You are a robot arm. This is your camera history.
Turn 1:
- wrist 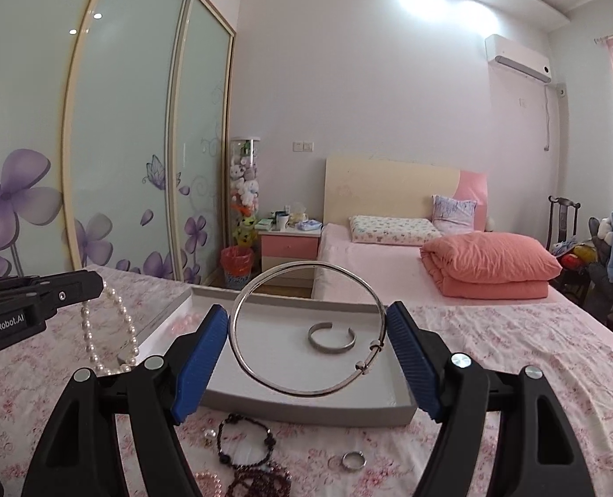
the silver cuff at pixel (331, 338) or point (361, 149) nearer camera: The silver cuff at pixel (331, 338).
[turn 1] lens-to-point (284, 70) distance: 1.99 m.
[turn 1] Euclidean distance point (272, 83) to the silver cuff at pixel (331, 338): 2.30 m.
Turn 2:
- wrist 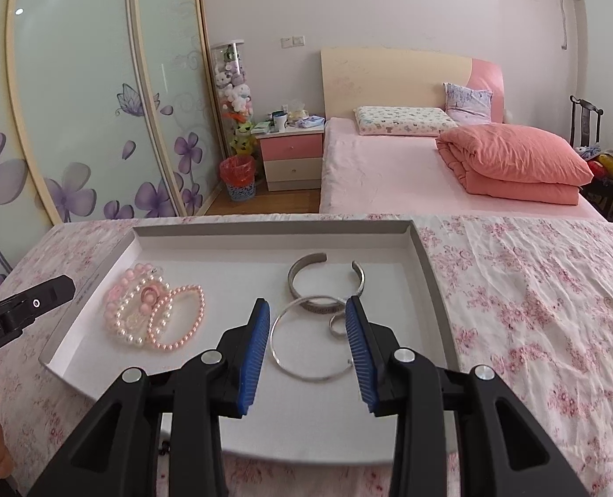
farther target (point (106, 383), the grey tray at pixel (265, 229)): The grey tray at pixel (265, 229).
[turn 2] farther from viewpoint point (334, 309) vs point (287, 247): Point (287, 247).
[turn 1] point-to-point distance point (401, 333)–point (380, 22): 2.74 m.
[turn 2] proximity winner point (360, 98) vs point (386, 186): Point (386, 186).
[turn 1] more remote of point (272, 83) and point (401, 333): Point (272, 83).
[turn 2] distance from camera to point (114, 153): 0.98 m.
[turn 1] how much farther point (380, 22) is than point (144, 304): 1.34 m.
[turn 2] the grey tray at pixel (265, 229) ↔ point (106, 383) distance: 0.22 m.
